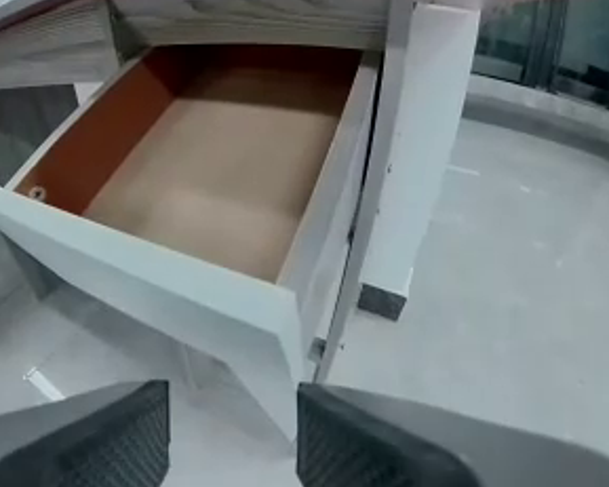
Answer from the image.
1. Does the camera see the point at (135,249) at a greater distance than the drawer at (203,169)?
No
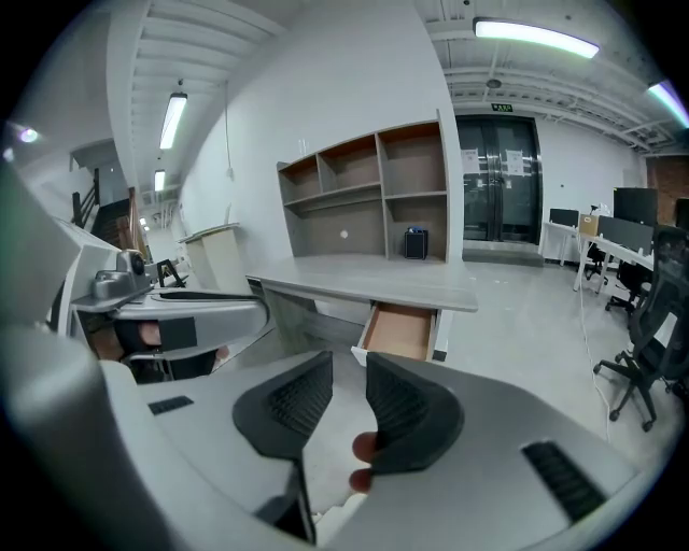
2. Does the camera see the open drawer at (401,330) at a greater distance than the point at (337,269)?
No
